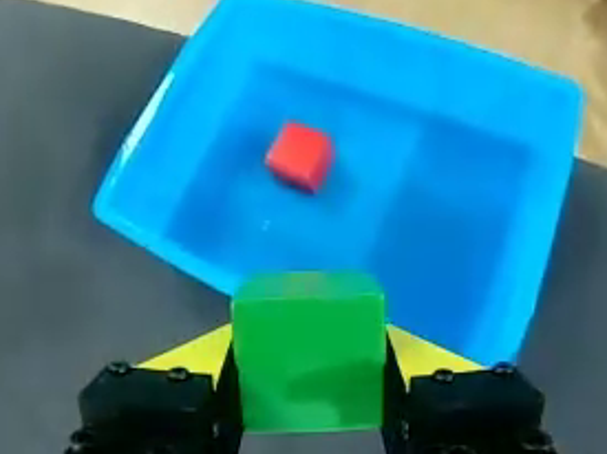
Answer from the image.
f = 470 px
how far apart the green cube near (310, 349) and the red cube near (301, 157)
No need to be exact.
approx 7 inches
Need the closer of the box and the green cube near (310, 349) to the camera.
Closer: the green cube
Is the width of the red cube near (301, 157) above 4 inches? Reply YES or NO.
NO
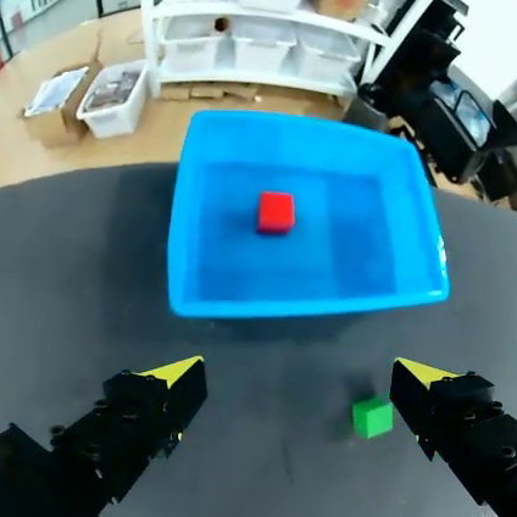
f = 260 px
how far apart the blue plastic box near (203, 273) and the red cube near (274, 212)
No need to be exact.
approx 3 inches
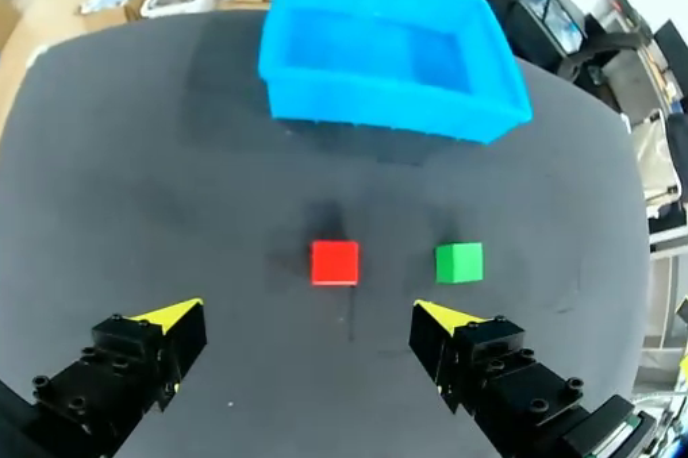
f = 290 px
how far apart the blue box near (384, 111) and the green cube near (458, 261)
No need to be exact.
approx 5 inches
